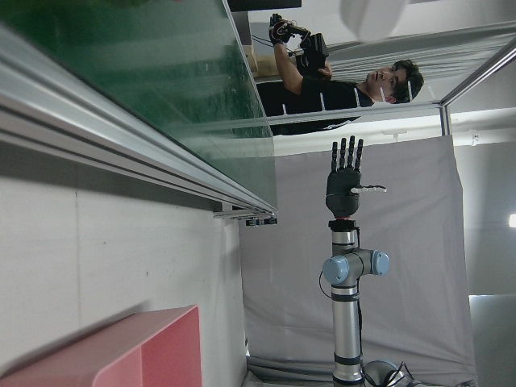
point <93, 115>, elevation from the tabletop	201 mm
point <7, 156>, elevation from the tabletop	0 mm
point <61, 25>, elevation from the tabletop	204 mm
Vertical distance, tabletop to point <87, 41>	204 mm
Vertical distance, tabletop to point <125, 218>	0 mm
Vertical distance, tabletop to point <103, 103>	202 mm
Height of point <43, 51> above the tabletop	202 mm
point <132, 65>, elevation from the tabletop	204 mm
